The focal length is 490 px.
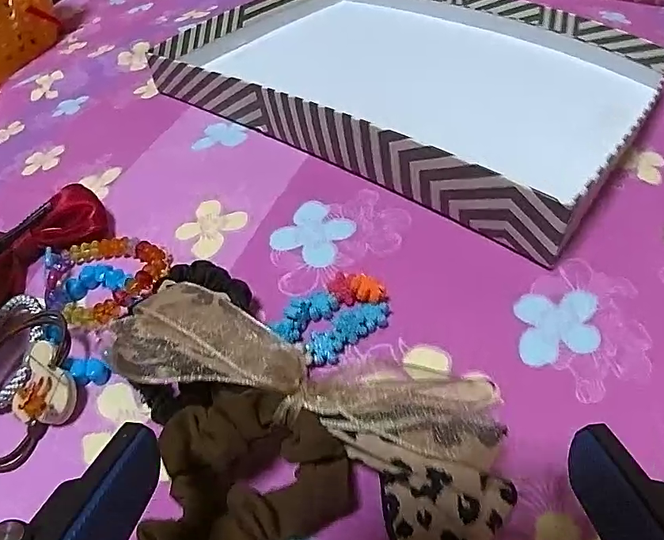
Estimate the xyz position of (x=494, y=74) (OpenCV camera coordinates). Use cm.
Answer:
(11.3, -14.0, 31.2)

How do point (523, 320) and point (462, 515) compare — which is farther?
point (523, 320)

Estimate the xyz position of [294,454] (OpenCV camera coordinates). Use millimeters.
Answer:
(-11, 54, 135)

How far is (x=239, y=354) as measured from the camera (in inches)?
5.44

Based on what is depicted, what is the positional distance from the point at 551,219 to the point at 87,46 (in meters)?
0.589

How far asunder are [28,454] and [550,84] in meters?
0.371

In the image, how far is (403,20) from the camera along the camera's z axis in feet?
1.293

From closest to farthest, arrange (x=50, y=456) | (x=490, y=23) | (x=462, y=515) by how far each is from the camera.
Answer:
(x=462, y=515) < (x=50, y=456) < (x=490, y=23)

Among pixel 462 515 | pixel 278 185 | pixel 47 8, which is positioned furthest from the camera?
pixel 47 8

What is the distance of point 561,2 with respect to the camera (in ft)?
1.400

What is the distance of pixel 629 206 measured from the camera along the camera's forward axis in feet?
0.708

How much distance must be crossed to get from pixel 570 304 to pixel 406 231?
0.263ft

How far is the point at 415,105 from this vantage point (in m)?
0.293

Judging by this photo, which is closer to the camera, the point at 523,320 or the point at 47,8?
the point at 523,320

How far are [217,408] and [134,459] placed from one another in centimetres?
4.7

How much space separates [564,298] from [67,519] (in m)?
0.186

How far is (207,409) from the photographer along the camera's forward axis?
0.462ft

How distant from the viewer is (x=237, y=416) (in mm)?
136

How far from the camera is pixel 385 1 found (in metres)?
0.417

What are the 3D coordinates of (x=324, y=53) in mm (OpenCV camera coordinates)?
(-7, -172, 362)

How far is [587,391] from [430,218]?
0.353 feet

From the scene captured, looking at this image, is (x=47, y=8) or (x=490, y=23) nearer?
(x=490, y=23)

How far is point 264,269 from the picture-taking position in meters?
0.216
